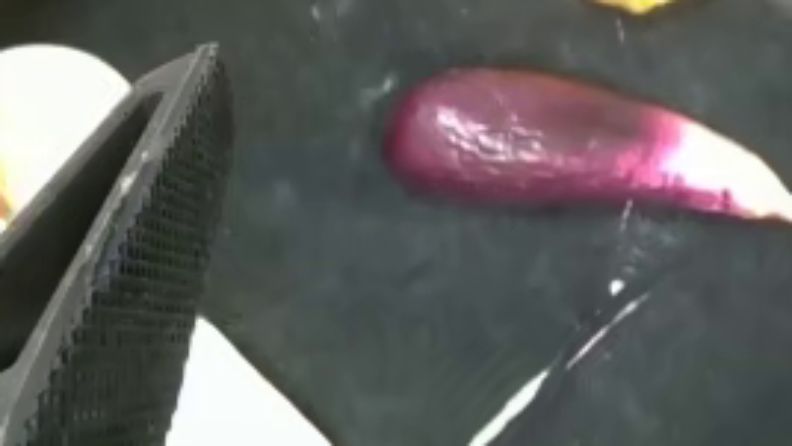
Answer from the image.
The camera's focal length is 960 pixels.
width (the eggplant) - 4.0 centimeters
range to the eggplant - 31.5 centimeters
the cup depth from viewpoint - 27.2 centimeters
